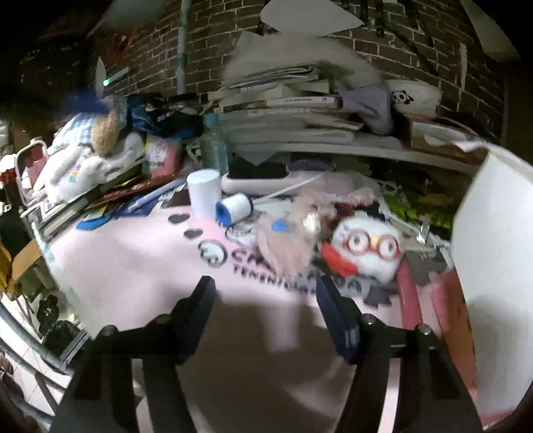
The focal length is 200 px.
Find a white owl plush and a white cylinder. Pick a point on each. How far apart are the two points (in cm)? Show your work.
White owl plush: at (367, 242), depth ≈ 15.0 cm
White cylinder: at (202, 182), depth ≈ 21.2 cm
Difference across the image ≈ 16.3 cm
Depth difference = 21.2 - 15.0 = 6.2 cm
Straight-line distance = √(difference across the image² + depth difference²) = √(16.3² + 6.2²) = 17.4 cm
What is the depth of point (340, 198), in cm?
27.7
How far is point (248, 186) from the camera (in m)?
0.274
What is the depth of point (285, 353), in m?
0.114
